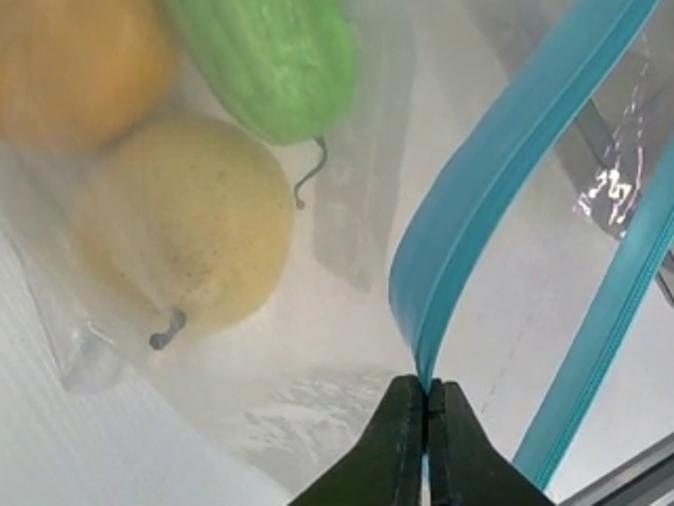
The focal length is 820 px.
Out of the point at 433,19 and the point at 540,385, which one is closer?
the point at 433,19

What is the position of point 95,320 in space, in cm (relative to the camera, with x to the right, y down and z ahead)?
(-9.7, 2.8, 34.5)

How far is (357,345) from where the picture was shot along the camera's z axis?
39.3cm

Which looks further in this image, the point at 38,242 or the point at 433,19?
the point at 433,19

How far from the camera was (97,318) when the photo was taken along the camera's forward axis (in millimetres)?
344

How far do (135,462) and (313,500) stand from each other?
11.83 inches

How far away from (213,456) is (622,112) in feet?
0.88

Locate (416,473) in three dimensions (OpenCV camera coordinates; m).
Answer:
(0.010, 0.027, 0.099)

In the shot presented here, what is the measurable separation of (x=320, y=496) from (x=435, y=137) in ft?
1.01

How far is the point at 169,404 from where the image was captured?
0.37 meters

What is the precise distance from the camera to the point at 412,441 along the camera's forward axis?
108 millimetres

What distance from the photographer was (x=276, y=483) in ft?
1.31

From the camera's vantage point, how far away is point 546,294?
432 millimetres

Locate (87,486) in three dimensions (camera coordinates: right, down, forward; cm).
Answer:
(-10.6, 10.0, 36.3)

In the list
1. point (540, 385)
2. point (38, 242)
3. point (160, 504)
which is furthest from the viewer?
point (540, 385)

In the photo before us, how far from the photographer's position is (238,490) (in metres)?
0.39

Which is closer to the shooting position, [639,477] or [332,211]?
[332,211]

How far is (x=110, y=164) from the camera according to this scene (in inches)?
12.22

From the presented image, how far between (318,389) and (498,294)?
106mm

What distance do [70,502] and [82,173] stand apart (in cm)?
14.7

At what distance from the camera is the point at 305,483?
40.5cm

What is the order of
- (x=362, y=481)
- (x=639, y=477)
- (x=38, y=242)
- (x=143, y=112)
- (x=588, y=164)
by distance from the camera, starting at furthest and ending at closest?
(x=639, y=477), (x=588, y=164), (x=38, y=242), (x=143, y=112), (x=362, y=481)
